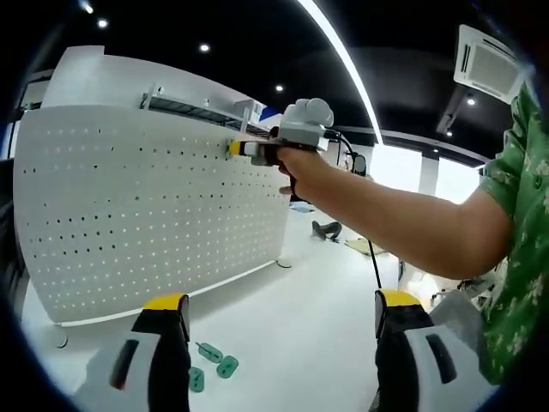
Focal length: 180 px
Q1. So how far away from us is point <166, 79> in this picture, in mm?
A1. Around 1751 mm.

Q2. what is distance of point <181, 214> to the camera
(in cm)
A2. I'd say 30.0 cm.

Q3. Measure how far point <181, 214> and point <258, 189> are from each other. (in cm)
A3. Best guess: 21.0 cm.

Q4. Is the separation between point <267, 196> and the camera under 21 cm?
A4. No

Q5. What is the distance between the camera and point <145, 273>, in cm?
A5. It's about 25.3 cm away.

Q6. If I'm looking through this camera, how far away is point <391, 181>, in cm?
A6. About 477.3 cm from the camera.

